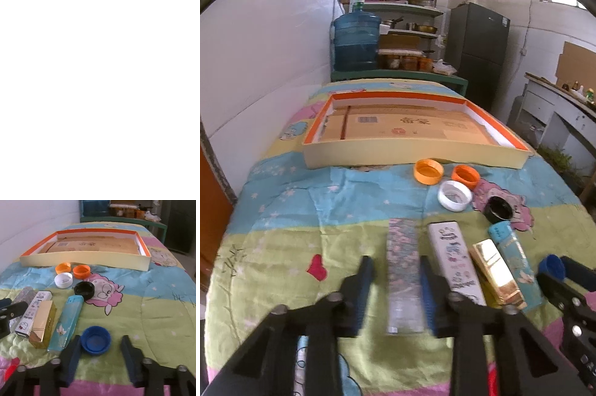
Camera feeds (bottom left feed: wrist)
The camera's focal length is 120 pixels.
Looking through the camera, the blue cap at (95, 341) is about 120 millimeters away.
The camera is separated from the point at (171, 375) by 56 millimeters.
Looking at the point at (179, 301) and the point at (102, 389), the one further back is the point at (179, 301).
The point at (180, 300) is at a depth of 164 millimeters.
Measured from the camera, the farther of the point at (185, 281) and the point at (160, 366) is the point at (185, 281).
